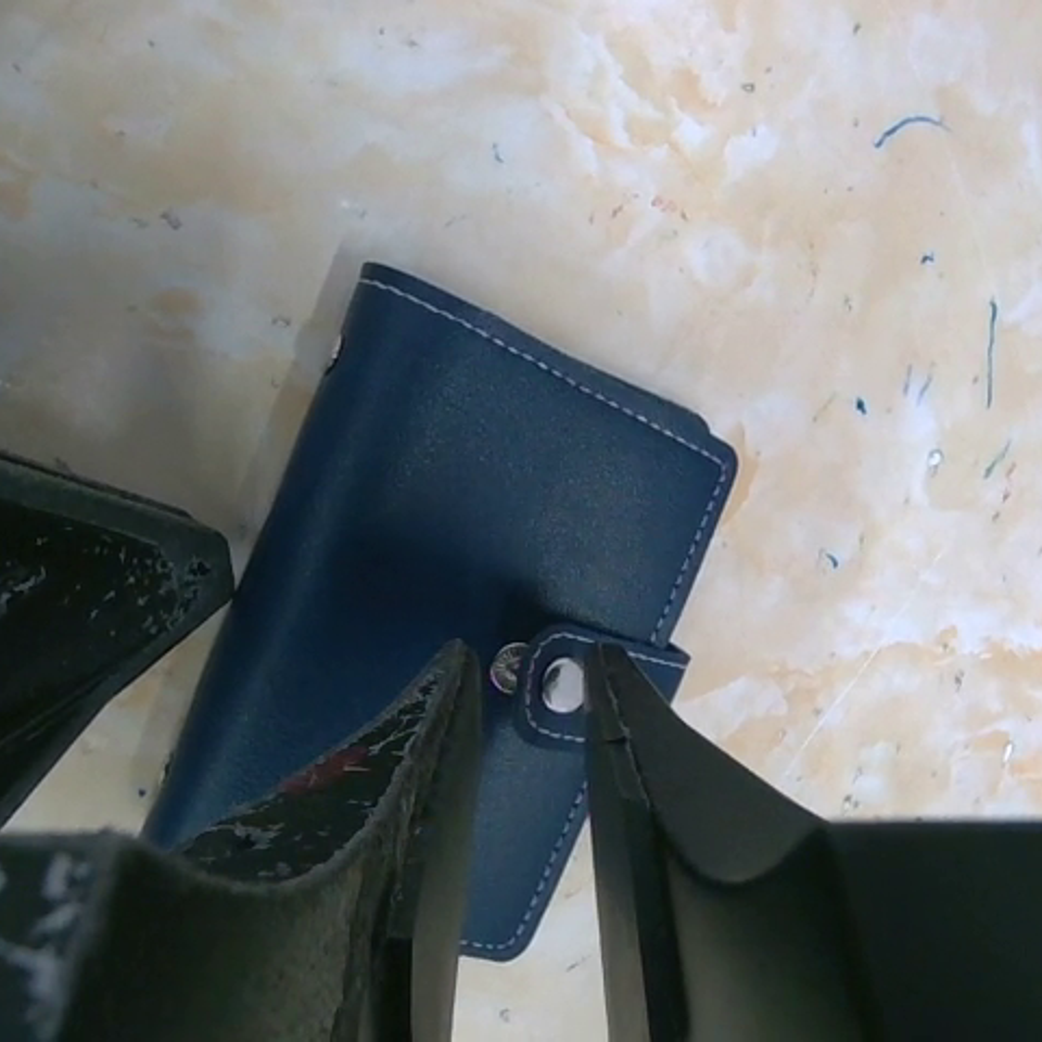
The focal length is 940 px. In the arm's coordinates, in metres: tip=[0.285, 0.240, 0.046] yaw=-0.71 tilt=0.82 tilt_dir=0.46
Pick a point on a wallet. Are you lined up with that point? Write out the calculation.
Wallet: pixel (502, 493)
Going straight down, the gripper lands at: (500, 634)
Offset right in the image ≈ 0.000 m
Offset up in the image ≈ 0.024 m
Image right, in the arm's axes = (cos(yaw), sin(yaw)) = (cos(-0.71), sin(-0.71)) = (0.758, -0.652)
Image up, in the arm's axes = (-sin(yaw), cos(yaw)) = (0.652, 0.758)
Move = offset right × image right + offset up × image up = 0.000 × (0.758, -0.652) + 0.024 × (0.652, 0.758) = (0.016, 0.018) m
Target = tip + move = (0.285, 0.240) + (0.016, 0.018) = (0.301, 0.258) m
Length of the move = √(0.016² + 0.018²) = 0.024 m
Lined up (within 0.02 m)? 0.024 ≥ 0.02, so no
